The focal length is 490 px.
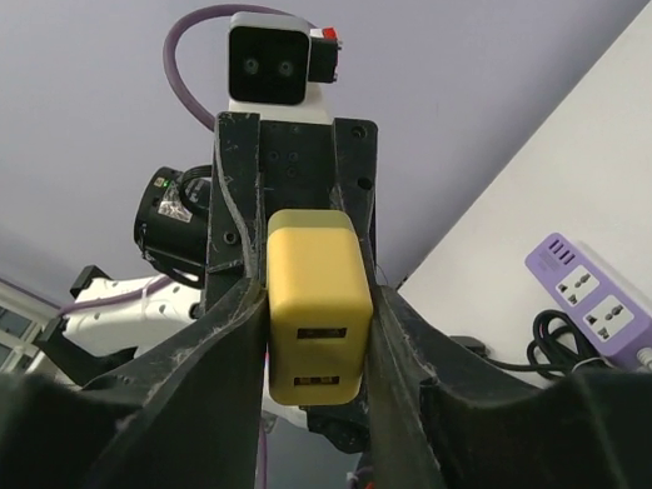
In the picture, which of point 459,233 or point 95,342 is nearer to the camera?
point 95,342

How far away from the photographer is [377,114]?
27.79 inches

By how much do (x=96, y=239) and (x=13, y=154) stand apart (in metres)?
0.162

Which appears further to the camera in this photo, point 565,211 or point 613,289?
point 565,211

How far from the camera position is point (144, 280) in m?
0.451

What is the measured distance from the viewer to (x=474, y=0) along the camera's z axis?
660 mm

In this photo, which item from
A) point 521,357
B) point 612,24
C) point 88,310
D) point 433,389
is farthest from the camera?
point 612,24

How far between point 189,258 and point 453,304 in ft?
1.369

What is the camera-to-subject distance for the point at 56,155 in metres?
0.686

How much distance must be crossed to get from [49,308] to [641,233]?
2.699ft

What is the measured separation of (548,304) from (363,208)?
382 mm

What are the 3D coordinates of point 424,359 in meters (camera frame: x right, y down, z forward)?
(0.017, 0.020, 0.087)

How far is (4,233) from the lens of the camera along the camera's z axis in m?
0.723

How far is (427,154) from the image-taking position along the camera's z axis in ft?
2.433

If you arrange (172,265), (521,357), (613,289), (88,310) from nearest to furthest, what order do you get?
(172,265) < (613,289) < (88,310) < (521,357)

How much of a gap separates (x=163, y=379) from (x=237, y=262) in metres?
0.141

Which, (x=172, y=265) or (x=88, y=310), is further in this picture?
(x=88, y=310)

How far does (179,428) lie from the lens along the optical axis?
0.200 feet

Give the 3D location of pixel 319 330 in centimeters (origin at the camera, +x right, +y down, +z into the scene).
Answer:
(-0.2, 2.1, 12.0)

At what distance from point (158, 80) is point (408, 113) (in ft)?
1.161

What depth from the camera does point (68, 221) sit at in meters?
0.726

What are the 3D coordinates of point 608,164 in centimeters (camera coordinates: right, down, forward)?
(32.0, -9.1, 54.9)

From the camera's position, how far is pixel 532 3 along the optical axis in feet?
2.201
